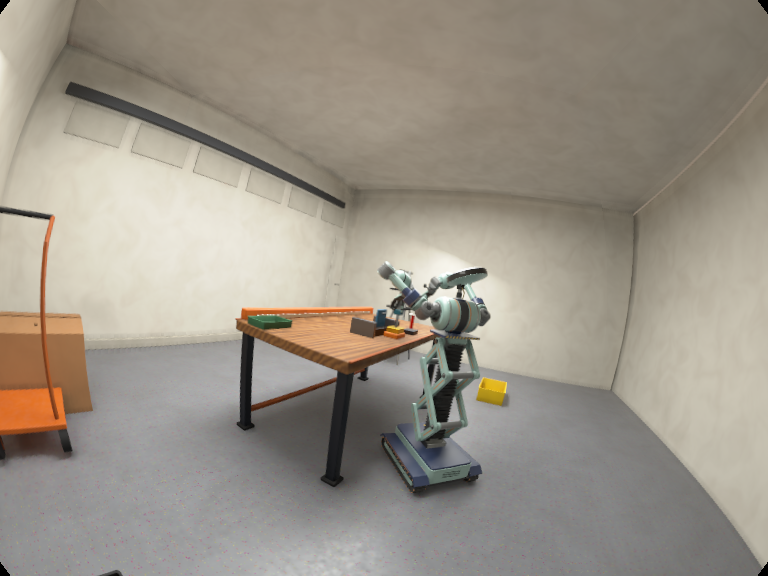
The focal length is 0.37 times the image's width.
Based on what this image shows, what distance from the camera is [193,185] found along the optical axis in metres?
2.99

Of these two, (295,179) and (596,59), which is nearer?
(596,59)

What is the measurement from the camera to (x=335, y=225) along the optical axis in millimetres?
5952

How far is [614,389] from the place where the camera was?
368.6 cm

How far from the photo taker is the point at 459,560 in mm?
891

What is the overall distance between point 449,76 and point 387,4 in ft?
3.23

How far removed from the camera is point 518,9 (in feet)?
3.70

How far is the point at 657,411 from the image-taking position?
2.11 meters

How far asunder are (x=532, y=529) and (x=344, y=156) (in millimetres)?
5269

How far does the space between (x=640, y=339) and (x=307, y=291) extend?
6072 millimetres

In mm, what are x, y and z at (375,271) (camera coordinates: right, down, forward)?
(-180, -350, 6027)

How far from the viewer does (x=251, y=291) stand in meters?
4.24

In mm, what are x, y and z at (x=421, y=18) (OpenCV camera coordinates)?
(285, -2048, 1457)

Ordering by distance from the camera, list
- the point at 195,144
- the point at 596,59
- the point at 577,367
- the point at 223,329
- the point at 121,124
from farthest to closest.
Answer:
the point at 577,367 → the point at 223,329 → the point at 195,144 → the point at 121,124 → the point at 596,59

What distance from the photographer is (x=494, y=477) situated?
163.8cm

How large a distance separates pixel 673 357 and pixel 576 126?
2.97 meters

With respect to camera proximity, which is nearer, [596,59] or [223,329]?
[596,59]

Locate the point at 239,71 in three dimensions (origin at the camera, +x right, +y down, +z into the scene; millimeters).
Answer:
(-1579, -2365, 2186)

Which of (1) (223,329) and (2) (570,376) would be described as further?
(2) (570,376)

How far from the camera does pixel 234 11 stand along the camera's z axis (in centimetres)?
130.8

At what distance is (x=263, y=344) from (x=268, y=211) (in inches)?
84.38

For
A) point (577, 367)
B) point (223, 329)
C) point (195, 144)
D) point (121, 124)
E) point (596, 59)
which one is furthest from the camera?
point (577, 367)

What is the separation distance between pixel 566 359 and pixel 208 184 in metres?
6.37
